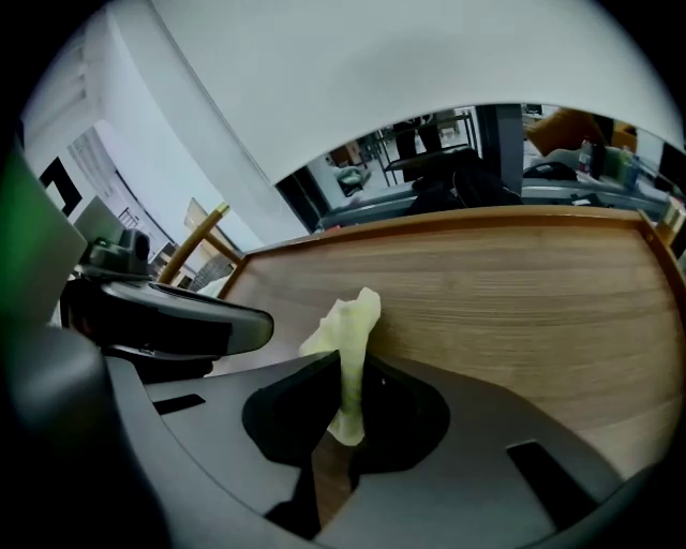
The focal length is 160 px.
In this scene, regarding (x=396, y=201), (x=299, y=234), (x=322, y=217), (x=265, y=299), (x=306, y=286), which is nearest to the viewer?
(x=306, y=286)

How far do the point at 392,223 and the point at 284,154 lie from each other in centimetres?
59.8

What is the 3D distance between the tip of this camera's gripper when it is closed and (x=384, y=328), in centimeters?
3.5

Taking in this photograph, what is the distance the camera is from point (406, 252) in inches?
5.60

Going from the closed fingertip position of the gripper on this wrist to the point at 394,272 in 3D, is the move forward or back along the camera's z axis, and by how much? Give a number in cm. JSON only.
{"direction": "forward", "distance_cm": 2.9}

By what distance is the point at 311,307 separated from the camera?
16.1cm

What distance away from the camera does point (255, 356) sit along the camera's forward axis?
15.6cm

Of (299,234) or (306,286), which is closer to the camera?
(306,286)

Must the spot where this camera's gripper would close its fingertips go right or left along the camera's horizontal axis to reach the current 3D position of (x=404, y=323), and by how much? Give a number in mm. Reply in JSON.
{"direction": "right", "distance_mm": 45}

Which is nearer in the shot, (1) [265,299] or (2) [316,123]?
(1) [265,299]

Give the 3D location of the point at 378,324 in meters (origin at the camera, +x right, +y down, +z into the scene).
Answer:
(0.022, 0.038, 0.116)

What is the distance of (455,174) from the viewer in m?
0.403

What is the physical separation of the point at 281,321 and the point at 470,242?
0.200m

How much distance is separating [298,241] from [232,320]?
0.173 metres

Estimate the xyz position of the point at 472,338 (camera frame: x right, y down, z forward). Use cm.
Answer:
(7.2, 3.9, 7.9)

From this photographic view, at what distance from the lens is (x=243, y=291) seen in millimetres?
269

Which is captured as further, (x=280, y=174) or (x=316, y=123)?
(x=280, y=174)

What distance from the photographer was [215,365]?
18.4 cm

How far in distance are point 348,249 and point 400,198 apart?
25.06 inches

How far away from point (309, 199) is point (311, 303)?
840 millimetres

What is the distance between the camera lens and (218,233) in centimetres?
78.4

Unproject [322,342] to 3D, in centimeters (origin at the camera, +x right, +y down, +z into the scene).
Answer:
(-2.2, 5.6, 12.4)

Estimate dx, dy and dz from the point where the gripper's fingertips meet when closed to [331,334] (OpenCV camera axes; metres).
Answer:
(-0.007, -0.005, 0.015)

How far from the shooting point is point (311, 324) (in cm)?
14.7

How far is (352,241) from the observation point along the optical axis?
0.190m

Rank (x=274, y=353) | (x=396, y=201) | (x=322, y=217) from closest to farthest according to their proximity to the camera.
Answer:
(x=274, y=353) < (x=396, y=201) < (x=322, y=217)

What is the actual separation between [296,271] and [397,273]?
0.455 ft
